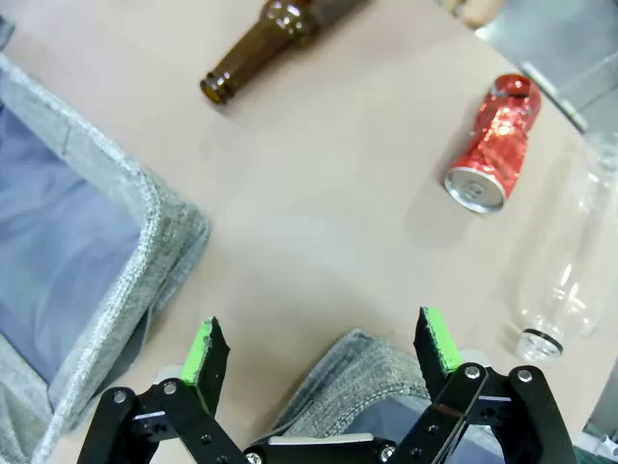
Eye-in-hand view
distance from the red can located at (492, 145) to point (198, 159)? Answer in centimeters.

22.0 cm

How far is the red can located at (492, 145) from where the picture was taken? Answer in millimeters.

231 mm

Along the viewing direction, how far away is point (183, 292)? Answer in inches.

9.3 in

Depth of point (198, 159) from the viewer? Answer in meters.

0.247 m

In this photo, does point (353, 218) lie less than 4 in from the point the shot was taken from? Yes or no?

No

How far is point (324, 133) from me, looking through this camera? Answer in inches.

10.3 in

